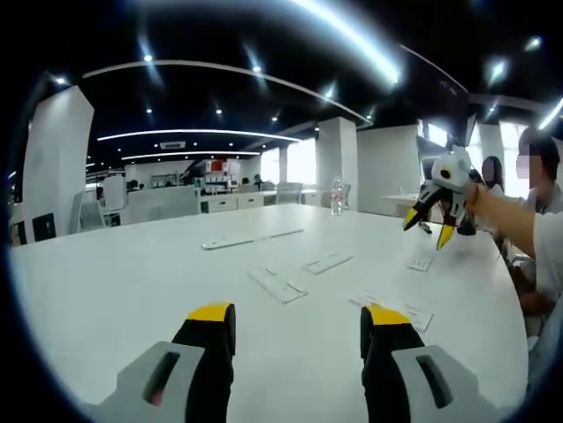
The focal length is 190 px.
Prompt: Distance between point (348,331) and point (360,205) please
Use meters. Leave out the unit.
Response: 5.365

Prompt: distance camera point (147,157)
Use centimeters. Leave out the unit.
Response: 500.6

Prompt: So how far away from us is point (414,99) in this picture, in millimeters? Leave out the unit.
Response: 2536

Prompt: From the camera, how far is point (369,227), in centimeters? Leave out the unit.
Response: 59.1

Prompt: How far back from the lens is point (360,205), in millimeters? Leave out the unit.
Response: 5043

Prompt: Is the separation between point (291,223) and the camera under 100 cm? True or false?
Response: True

